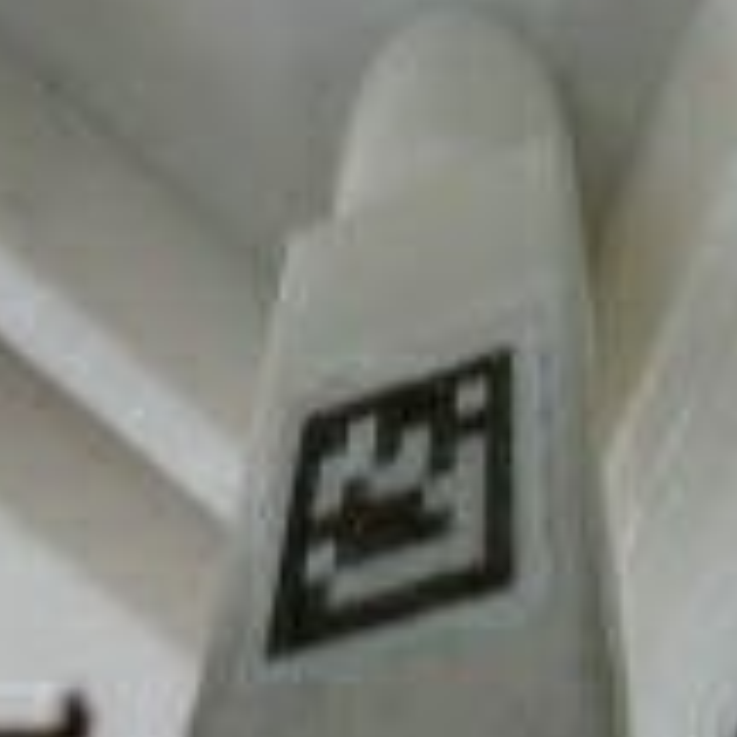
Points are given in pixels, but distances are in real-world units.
how far apart pixel x=487, y=371 and pixel x=344, y=665
Roughly is fine.
Answer: about 2 cm
Is pixel x=344, y=665 less than 4 cm from the camera? True or false?
Answer: false
Between pixel x=371, y=351 and pixel x=453, y=713, which is at greater depth?
Answer: pixel x=371, y=351
how far between pixel x=371, y=351 and pixel x=453, y=713
Roughly is fine.
Answer: about 3 cm
How far is pixel x=501, y=385 from where the picture was taken? Roughly is fine.
Answer: about 9 cm
